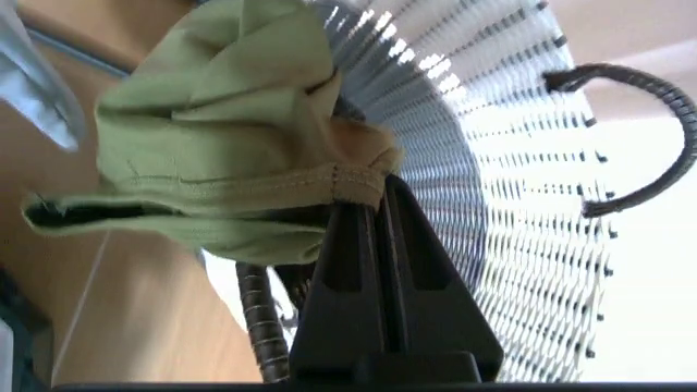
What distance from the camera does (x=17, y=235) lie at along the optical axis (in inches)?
17.61

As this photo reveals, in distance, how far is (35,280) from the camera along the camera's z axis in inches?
18.03

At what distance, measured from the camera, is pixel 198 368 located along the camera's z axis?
1.914ft

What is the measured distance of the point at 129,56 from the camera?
0.501 metres

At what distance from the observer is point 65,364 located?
0.490 m

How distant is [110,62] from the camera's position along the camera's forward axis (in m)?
0.485
